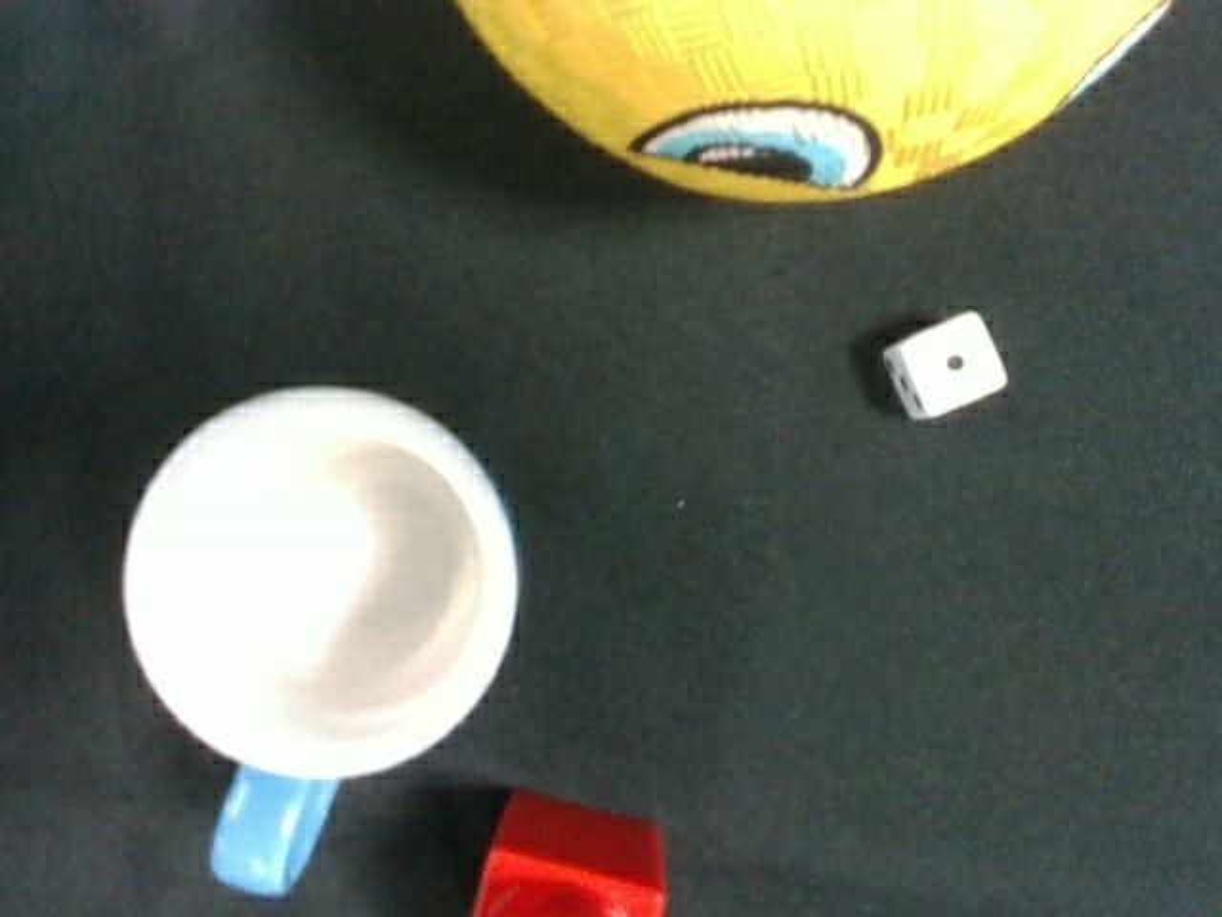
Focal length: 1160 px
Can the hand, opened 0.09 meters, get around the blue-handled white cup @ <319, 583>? Yes.
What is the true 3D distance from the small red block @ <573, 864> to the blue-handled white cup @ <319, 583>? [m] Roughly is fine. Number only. 0.07
